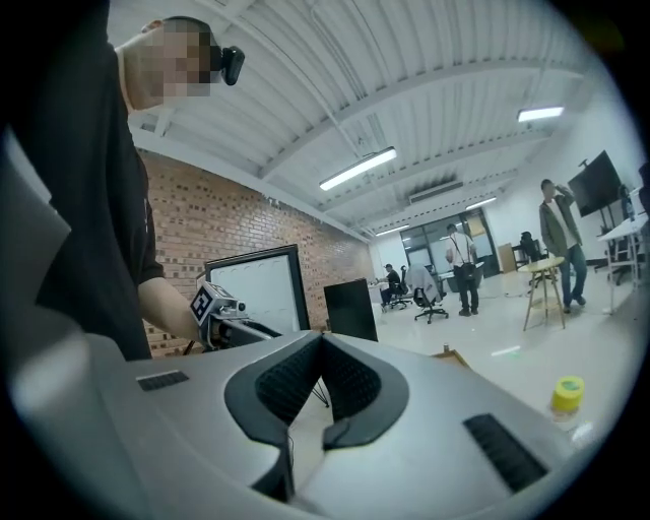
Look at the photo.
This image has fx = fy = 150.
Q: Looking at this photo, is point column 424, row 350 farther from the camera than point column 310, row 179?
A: no
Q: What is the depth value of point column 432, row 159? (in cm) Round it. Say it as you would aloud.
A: two hundred twenty-nine centimetres
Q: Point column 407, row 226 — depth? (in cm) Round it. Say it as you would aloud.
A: four hundred twenty-four centimetres
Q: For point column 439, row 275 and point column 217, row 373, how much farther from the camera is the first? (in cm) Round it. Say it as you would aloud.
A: three hundred ninety-four centimetres
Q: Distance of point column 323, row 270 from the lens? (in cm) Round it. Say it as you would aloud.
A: two hundred ninety-one centimetres
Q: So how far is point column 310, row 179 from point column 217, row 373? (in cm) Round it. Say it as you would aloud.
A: two hundred ninety-three centimetres
